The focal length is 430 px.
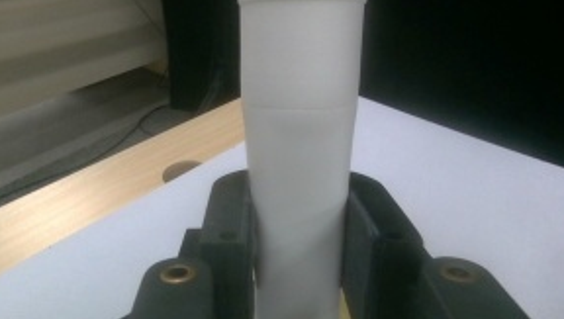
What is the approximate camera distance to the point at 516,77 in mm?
582

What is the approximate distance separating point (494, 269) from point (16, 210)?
0.401 m

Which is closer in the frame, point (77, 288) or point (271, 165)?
point (271, 165)

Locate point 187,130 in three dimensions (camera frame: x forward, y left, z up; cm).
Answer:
(50.0, 11.4, 3.5)

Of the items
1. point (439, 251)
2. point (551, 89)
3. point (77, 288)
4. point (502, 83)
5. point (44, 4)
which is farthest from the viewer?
point (44, 4)

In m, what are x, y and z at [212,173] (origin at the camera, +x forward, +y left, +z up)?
(0.397, 0.066, -0.013)

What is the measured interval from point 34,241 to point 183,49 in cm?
132.1

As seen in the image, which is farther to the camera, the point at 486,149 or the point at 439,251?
the point at 486,149

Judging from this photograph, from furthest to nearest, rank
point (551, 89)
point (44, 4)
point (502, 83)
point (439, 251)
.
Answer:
point (44, 4) → point (502, 83) → point (551, 89) → point (439, 251)

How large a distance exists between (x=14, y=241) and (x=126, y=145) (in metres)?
1.373

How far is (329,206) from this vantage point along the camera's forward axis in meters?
0.091

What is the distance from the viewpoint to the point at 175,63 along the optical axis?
161.9cm

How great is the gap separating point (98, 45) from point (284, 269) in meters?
1.657

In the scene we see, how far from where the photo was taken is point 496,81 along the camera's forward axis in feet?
1.962

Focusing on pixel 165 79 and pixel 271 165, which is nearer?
pixel 271 165

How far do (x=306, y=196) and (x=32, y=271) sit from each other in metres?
0.274

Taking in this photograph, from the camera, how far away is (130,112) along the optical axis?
186.3 centimetres

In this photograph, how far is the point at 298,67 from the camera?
3.18 inches

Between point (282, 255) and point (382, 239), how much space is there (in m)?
0.024

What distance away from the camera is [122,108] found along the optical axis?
1888 mm

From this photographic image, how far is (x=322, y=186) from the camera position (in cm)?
8.9

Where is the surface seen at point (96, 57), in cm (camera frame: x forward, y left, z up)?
(154.8, 69.1, 38.0)

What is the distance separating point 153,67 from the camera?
2255mm
